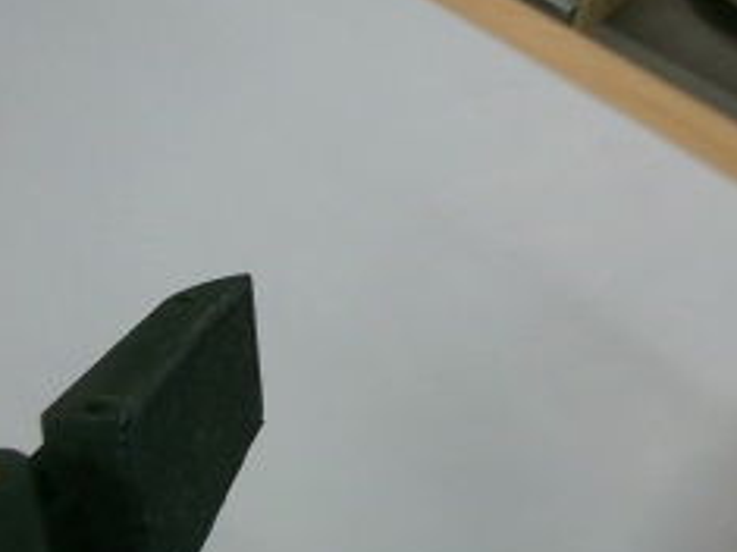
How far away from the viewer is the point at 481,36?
0.457 m

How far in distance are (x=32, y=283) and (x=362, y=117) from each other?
0.188 metres

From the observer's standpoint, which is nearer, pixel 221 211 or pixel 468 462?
pixel 468 462

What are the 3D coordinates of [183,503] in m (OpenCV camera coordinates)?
(-0.020, 0.025, 0.079)

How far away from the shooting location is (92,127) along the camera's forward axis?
37.2 centimetres

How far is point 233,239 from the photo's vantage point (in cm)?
33.3

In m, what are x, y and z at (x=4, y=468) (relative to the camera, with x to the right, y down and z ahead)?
(-0.034, 0.018, 0.068)

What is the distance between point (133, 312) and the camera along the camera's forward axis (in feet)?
0.998

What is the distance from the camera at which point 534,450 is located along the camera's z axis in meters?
0.278

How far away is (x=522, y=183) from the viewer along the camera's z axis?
0.372 metres

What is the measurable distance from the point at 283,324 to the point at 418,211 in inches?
3.76

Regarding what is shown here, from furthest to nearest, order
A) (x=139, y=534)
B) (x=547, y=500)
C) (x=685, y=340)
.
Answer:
(x=685, y=340) > (x=547, y=500) > (x=139, y=534)

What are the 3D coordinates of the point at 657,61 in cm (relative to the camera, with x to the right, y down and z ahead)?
(68.7, -51.3, 154.5)

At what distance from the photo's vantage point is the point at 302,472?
0.873 ft

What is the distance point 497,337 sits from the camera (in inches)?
12.20

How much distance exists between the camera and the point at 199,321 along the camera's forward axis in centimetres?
8.5

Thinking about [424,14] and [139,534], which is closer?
[139,534]

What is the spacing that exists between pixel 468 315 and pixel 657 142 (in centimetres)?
18.8

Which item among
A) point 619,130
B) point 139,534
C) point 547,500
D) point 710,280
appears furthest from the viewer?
point 619,130

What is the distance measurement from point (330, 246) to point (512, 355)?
102mm

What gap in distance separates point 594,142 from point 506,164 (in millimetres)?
63

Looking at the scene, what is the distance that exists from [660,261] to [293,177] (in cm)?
19.8

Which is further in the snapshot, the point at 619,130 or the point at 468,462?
the point at 619,130
